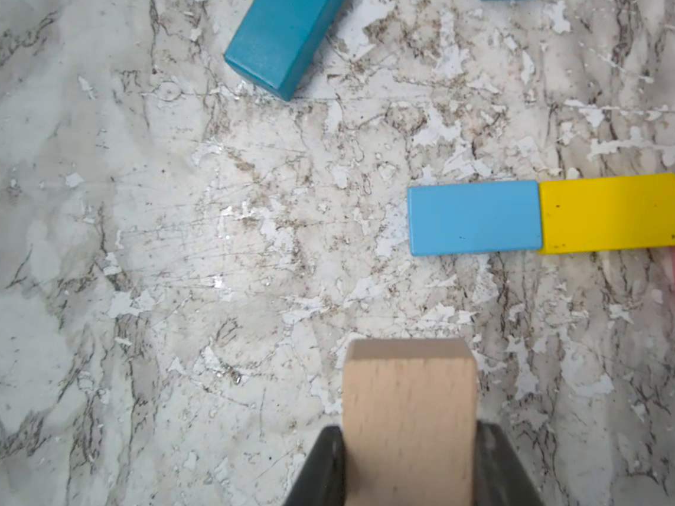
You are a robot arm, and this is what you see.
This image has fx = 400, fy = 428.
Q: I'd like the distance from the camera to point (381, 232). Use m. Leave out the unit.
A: 0.186
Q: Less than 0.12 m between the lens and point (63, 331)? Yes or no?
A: no
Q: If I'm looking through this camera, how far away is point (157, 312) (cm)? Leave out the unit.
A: 20.3
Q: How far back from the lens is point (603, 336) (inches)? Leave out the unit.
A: 6.7
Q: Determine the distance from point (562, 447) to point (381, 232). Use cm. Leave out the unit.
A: 12.5
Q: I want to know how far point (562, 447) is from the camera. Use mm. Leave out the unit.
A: 175
